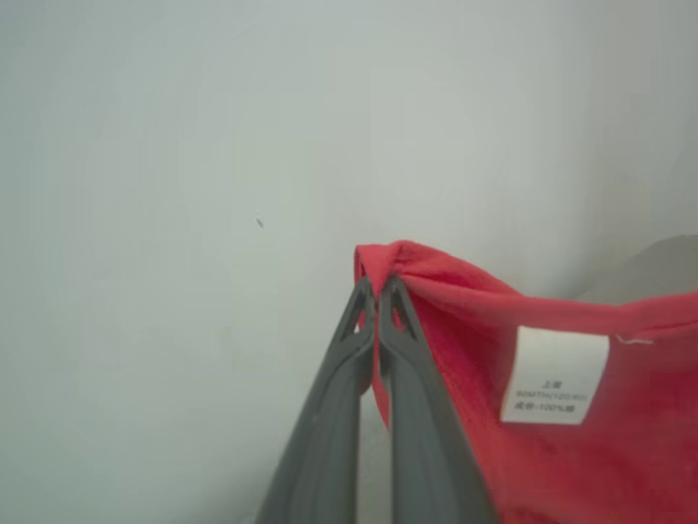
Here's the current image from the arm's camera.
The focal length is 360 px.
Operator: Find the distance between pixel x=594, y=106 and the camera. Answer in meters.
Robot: Roughly 0.559 m from the viewpoint.
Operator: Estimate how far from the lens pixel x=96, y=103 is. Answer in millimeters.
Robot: I'd say 310 mm.
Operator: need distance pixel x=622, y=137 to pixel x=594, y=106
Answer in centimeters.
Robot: It's about 10.7 cm.
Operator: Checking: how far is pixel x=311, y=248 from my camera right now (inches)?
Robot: I'd estimate 16.8 in.
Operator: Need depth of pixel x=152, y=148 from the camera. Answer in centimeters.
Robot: I'd say 33.8 cm.
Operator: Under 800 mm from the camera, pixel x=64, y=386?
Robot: yes
